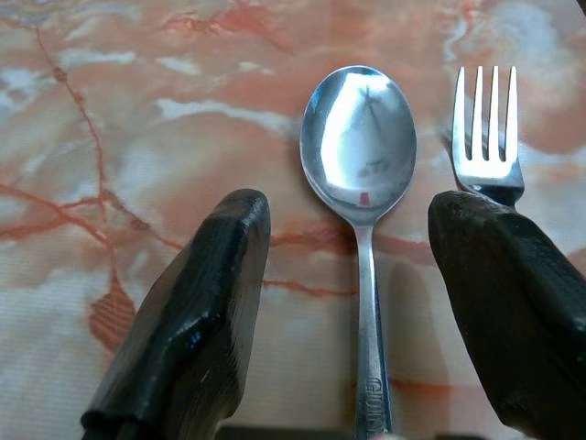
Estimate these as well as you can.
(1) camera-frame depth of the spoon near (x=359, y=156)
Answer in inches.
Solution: 4.7 inches, roughly.
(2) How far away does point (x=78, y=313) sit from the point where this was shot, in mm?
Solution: Estimated at 109 millimeters.
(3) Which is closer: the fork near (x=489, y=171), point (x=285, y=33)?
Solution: The fork near (x=489, y=171) is in front.
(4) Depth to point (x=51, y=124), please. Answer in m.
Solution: The depth is 0.148 meters.
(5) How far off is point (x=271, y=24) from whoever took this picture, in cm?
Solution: Point (x=271, y=24) sits about 17.8 centimeters away.
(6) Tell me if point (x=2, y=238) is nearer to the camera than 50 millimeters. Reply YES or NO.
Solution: NO
